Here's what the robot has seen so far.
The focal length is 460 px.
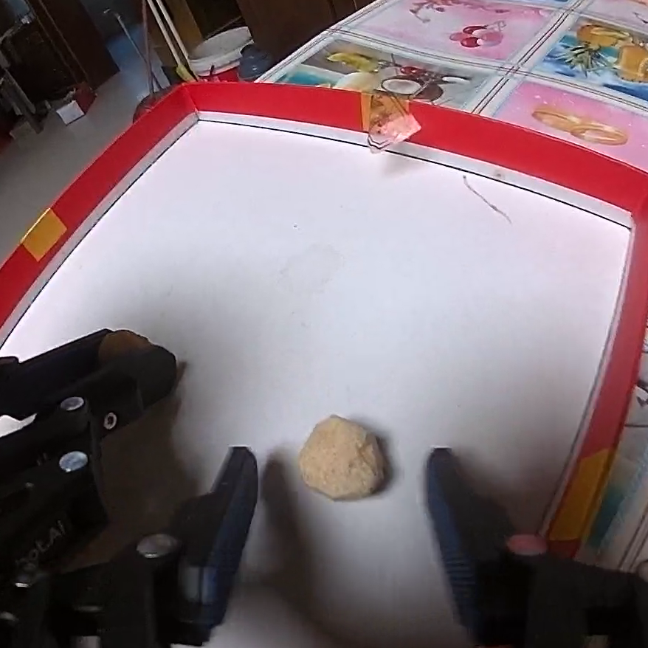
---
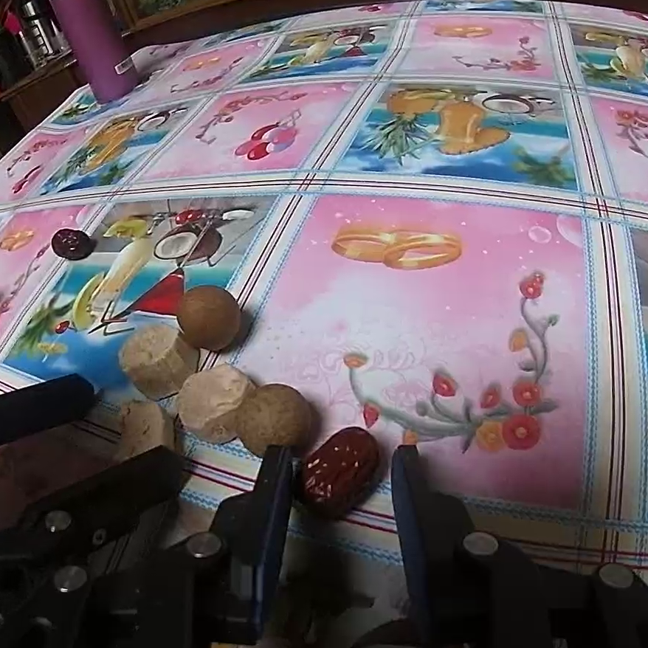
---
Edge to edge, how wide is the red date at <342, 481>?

I'd estimate 2.7 centimetres.

